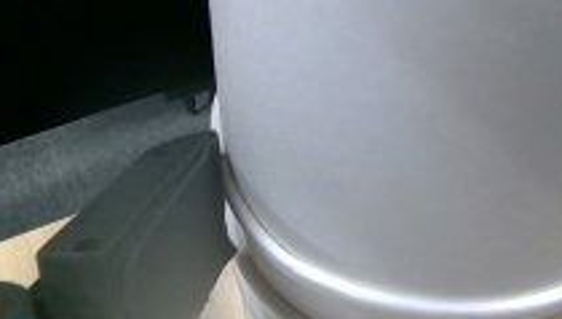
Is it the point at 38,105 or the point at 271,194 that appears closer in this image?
the point at 271,194

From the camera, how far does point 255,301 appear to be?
0.308ft

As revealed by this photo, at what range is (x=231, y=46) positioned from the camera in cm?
7.3

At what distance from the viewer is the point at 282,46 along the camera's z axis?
0.210 feet

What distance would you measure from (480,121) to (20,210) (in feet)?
5.003

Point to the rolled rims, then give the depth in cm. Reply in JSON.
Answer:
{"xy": [456, 290], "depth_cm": 7.2}

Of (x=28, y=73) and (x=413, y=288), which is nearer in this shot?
(x=413, y=288)

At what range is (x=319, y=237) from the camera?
75 millimetres

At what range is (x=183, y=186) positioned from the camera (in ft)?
0.272

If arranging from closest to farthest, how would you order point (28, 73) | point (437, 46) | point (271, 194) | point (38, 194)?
1. point (437, 46)
2. point (271, 194)
3. point (28, 73)
4. point (38, 194)

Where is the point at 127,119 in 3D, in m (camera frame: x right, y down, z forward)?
(-0.401, -0.111, 1.663)

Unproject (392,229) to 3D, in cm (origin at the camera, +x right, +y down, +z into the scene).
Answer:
(1.3, 0.8, 6.9)

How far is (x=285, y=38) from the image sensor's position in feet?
0.208

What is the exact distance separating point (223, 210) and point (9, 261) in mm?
411

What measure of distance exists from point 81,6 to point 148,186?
1311 mm

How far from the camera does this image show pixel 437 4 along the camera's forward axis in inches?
2.07

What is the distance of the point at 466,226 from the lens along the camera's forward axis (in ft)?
0.216
